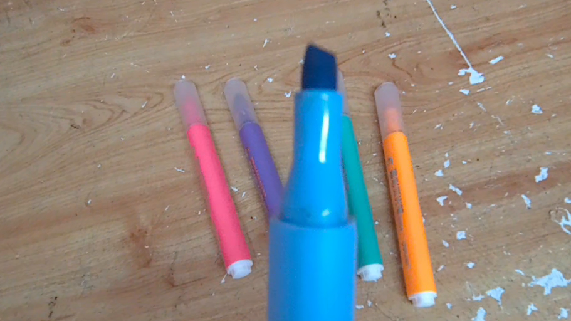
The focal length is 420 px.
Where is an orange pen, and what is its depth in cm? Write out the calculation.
Pixel: (401, 175)
Edges: (386, 83), (424, 307)
Apparent size = √((424 − 386)² + (307 − 83)²) = 227 px
True size ≈ 13.4 cm
Distance = focal length × true size ÷ apparent size = 420 × 13.4 ÷ 227 = 24.8 cm
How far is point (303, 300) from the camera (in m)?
0.067
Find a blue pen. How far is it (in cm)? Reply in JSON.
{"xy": [313, 233], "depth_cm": 6.6}
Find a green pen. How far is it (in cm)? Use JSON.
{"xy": [371, 264], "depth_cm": 23.2}
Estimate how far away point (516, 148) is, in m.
0.268
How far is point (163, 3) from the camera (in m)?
0.336
